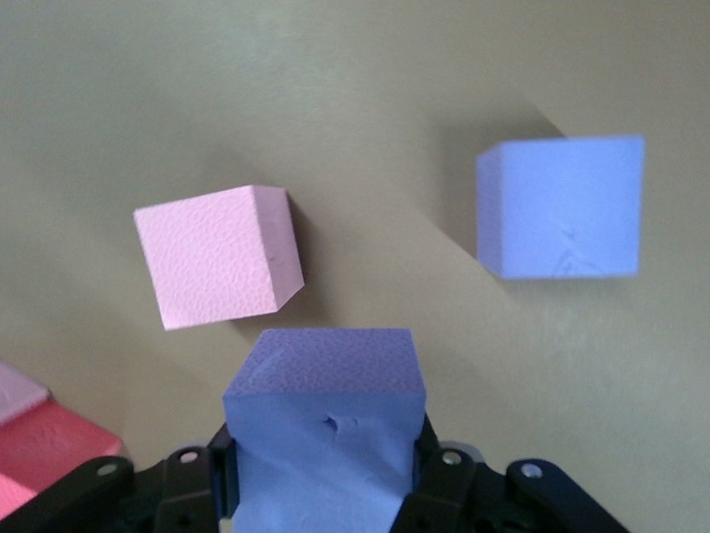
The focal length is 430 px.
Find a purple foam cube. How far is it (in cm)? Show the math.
Location: (558, 199)
Edge pixels: (560, 139), (560, 277)
Size in pixels = 277 - 139 = 138 px
Physical size: about 6.0 cm
Depth = focal length * physical size / size in pixels = 430 * 6.0 / 138 = 18.7 cm
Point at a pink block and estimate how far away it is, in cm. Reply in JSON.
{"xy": [220, 250], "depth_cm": 20.3}
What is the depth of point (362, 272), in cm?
26.2
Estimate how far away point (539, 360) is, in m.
0.262
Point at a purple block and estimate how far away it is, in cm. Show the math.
Location: (324, 404)
Edge pixels: (230, 430), (419, 430)
Size in pixels = 419 - 230 = 189 px
Physical size: about 5.6 cm
Depth = focal length * physical size / size in pixels = 430 * 5.6 / 189 = 12.7 cm
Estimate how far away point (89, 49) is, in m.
0.256
